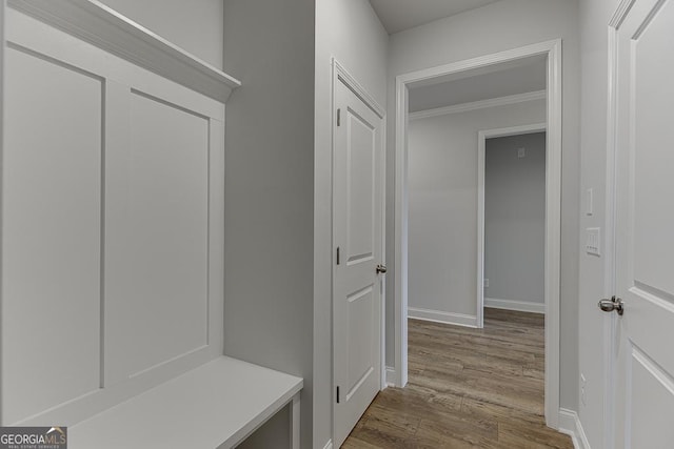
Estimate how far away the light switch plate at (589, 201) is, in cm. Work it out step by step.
Opposite edges: (589, 188), (589, 215)
True size ~ 13.9 cm
Size in the image = 215 - 188 = 27 px
Focal length ~ 320 px
Depth = focal length * true size / size in the image = 320 * 13.9 / 27 = 164.7 cm
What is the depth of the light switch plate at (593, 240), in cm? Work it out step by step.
Opposite edges: (593, 227), (593, 255)
True size ~ 13.4 cm
Size in the image = 255 - 227 = 28 px
Depth = focal length * true size / size in the image = 320 * 13.4 / 28 = 153.1 cm
